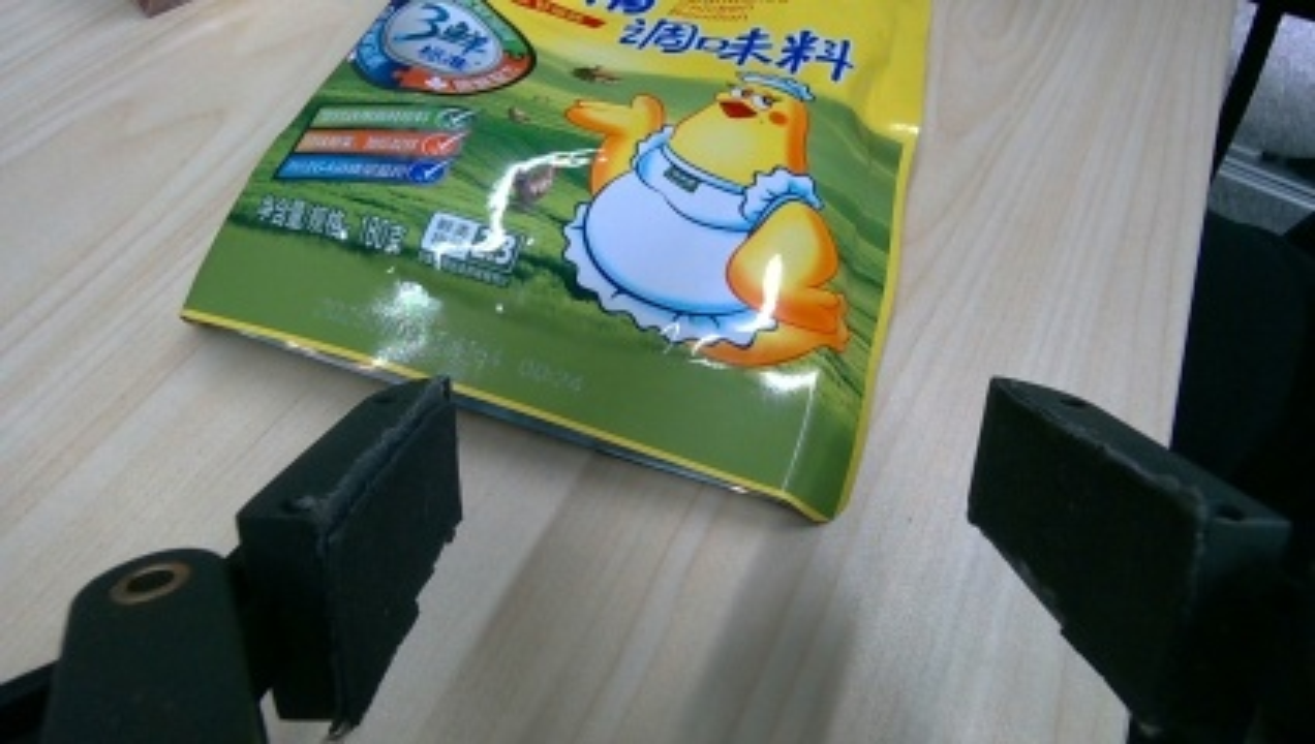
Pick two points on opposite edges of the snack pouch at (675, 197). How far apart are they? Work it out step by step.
True span ≈ 13.8 cm
Endpoints: (324, 85), (894, 267)
Span in the image = √((894 - 324)² + (267 - 85)²) = 598 px
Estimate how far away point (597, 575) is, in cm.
12.4
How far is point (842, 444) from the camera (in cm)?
13.2
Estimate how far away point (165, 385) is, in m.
0.14
